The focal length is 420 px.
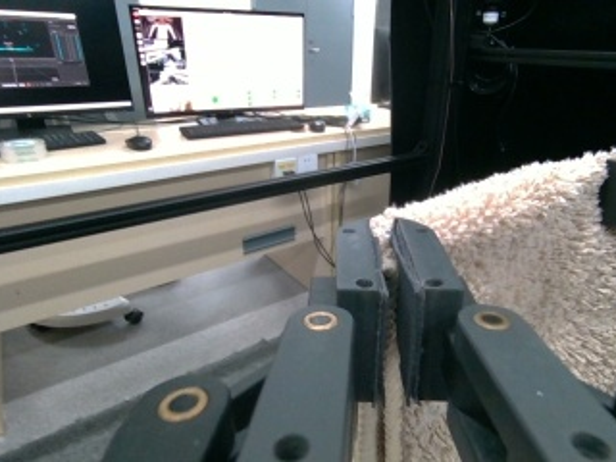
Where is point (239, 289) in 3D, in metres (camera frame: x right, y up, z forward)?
(-0.305, -0.265, 1.917)

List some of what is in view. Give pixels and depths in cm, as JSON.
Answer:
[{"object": "towel", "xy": [526, 251], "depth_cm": 15.3}]

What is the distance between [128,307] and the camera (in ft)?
5.49

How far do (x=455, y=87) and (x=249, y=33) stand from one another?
0.80 m

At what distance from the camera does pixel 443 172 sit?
134.8cm

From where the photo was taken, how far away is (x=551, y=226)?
150mm

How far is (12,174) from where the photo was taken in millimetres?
1064

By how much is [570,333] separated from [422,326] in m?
0.13

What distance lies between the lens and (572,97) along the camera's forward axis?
42.84 inches

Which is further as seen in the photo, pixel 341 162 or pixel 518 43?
pixel 341 162

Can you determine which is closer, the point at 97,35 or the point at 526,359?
the point at 526,359

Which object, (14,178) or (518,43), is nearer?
(14,178)

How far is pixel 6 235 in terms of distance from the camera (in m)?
0.80

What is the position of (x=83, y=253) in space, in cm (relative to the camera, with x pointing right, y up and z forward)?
(-62.6, -6.2, 121.7)

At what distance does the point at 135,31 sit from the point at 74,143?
0.42 meters

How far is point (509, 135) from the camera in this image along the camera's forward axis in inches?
50.99

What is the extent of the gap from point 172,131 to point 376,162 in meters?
0.74

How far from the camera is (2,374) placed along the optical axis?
1.48 metres
